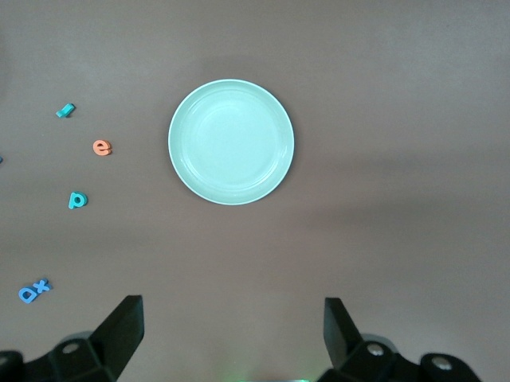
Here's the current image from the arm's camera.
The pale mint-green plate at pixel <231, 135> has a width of 20 cm.
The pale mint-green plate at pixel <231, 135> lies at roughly 50 cm from the camera.
